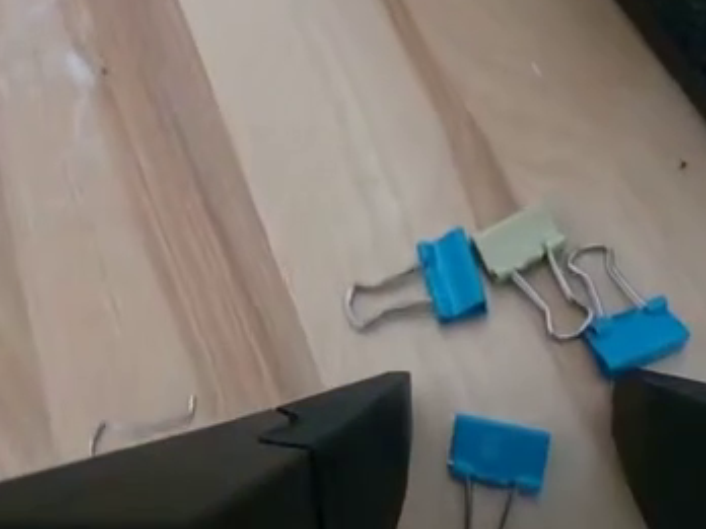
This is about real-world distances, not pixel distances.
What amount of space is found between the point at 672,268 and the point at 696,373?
0.02 meters

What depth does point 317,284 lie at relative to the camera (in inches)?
4.58

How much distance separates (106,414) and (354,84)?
0.07 meters

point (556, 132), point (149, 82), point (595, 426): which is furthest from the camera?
point (149, 82)

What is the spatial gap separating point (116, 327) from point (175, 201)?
0.03m

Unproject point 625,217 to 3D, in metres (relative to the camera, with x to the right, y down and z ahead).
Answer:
(0.048, -0.008, 0.110)

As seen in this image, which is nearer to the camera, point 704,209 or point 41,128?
point 704,209

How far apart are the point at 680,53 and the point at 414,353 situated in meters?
0.07

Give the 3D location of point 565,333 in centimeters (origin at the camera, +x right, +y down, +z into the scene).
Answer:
(3.5, 1.1, 10.5)

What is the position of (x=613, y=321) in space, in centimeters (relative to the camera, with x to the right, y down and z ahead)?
(4.3, 0.9, 10.2)

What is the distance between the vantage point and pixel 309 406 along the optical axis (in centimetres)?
8.0

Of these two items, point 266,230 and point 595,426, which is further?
point 266,230

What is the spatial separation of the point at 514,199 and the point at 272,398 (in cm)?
5.4

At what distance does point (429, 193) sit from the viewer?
0.12 meters

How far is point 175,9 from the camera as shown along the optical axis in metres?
0.15

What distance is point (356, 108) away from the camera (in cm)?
12.9

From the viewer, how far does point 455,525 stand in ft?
0.32

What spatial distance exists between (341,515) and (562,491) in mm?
44

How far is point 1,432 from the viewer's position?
0.385ft

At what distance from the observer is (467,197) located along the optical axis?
0.12m

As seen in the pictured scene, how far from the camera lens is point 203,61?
14.0 centimetres

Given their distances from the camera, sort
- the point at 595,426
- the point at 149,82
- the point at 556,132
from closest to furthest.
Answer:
1. the point at 595,426
2. the point at 556,132
3. the point at 149,82

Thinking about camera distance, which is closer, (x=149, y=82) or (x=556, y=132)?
(x=556, y=132)
